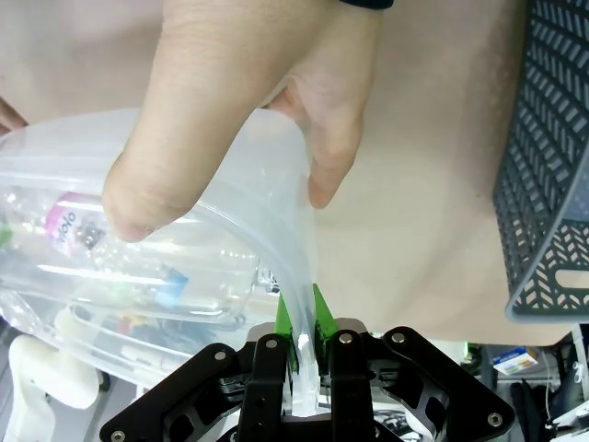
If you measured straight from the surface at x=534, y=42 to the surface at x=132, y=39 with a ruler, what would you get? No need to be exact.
33 cm
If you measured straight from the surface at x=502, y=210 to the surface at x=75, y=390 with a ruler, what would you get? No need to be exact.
81 cm
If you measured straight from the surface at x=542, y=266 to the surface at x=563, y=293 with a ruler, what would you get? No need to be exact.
4 cm
